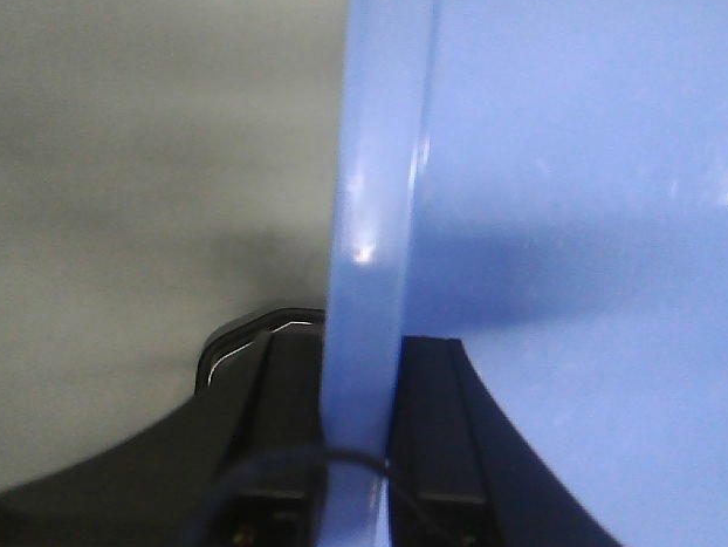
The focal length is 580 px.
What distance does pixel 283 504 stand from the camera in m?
0.072

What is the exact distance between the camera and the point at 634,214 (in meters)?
0.142

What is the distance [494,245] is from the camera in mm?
139

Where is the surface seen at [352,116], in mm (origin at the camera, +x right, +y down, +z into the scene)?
(-2, -24, 88)

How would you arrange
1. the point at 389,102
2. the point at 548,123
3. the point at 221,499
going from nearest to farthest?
the point at 221,499
the point at 389,102
the point at 548,123

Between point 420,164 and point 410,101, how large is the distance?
0.157ft

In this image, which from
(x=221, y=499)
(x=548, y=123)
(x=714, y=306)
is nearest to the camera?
(x=221, y=499)

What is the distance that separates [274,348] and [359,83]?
4.8cm

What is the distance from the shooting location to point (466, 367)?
0.101 meters

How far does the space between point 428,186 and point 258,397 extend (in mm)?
70

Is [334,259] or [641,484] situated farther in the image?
[641,484]

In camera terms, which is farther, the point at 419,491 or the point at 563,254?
the point at 563,254

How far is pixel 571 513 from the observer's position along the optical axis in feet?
0.226

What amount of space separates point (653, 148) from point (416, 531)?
10.9 cm

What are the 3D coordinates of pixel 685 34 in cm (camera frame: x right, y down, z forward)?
(7.8, -5.8, 14.1)

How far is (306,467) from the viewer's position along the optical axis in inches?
3.01

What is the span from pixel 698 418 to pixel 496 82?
0.366 ft

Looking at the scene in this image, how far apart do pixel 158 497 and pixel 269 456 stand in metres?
0.018

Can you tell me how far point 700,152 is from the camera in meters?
0.147

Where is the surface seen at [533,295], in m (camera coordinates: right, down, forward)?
(0.041, 0.005, 0.144)

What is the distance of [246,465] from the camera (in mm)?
74

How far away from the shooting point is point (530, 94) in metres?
0.131
